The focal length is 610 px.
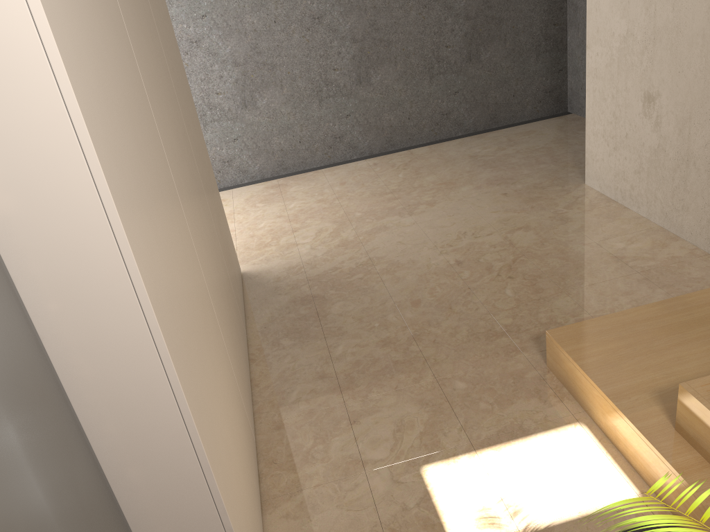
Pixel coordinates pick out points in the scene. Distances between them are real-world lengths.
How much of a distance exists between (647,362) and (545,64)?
4036mm

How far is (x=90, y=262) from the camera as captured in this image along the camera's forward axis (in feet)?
3.83

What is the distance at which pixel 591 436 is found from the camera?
218 cm

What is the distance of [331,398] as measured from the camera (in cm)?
260

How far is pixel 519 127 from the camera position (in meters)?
5.57

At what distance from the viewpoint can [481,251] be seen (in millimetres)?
3561

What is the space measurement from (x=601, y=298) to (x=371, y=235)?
1.55 m

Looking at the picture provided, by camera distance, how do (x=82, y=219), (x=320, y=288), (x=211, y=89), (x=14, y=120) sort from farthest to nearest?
1. (x=211, y=89)
2. (x=320, y=288)
3. (x=82, y=219)
4. (x=14, y=120)

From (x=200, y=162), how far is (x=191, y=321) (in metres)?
1.47

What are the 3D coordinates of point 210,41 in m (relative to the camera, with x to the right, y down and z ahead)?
(-1.16, -1.79, 4.92)

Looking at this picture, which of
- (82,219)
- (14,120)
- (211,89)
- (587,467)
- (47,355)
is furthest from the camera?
(211,89)

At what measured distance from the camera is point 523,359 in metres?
2.62

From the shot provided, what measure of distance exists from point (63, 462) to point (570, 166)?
4.17 meters

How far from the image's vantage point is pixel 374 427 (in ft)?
7.89

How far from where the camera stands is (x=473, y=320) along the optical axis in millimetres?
2950

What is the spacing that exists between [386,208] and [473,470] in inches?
99.1

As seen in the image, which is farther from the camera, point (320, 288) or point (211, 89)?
point (211, 89)

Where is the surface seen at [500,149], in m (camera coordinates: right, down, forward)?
(1.21, -0.97, 5.11)

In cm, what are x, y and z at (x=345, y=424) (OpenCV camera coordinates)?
(-4, 63, 245)

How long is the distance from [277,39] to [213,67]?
0.57 m

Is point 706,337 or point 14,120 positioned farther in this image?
point 706,337

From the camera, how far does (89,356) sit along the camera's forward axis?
4.10 ft

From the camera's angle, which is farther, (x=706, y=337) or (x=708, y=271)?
(x=708, y=271)
